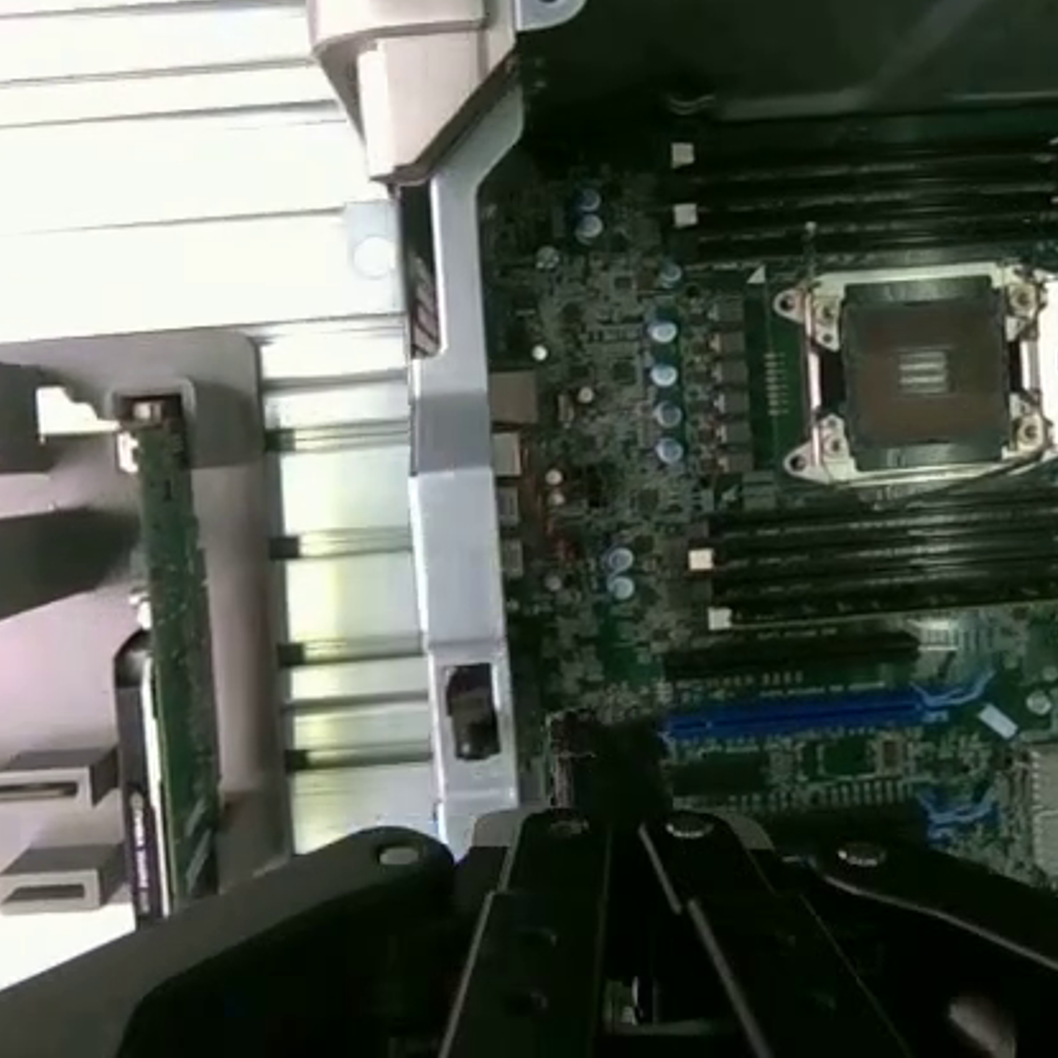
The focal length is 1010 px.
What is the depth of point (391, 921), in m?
0.095
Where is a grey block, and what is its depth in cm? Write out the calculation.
Pixel: (49, 878)
Edges: (61, 847), (61, 911)
Span in the image = 911 − 847 = 64 px
Actual span ≈ 2.2 cm
Distance from the camera = focal length × actual span / span in the image = 1010 × 2.2 / 64 = 34.7 cm
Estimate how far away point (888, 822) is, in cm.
35.9
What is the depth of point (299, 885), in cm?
9.5
